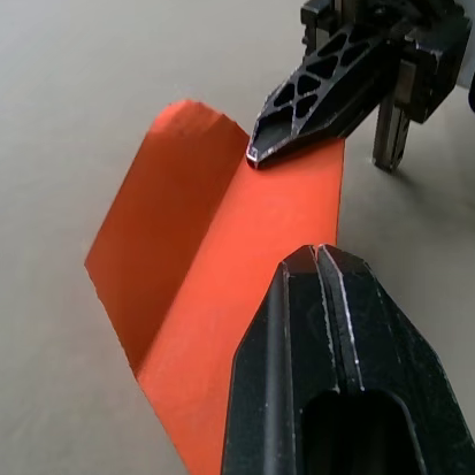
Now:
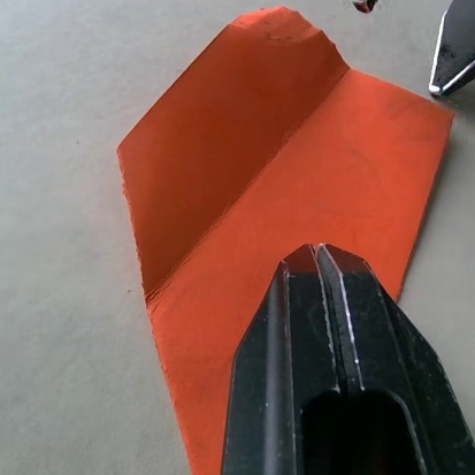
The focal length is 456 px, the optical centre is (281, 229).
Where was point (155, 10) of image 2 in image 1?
hidden
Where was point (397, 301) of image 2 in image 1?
hidden
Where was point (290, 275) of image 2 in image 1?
on the gripper
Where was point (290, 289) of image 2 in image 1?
on the gripper
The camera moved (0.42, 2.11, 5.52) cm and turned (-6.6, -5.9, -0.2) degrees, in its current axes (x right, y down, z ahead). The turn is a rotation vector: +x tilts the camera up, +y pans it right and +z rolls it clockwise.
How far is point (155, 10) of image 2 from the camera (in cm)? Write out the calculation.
Same point in image 1: hidden, so can't triangulate
Depth by eye ≈ 14.3 cm
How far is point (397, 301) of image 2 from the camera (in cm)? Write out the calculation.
Same point in image 1: hidden, so can't triangulate
Depth by eye ≈ 10.5 cm
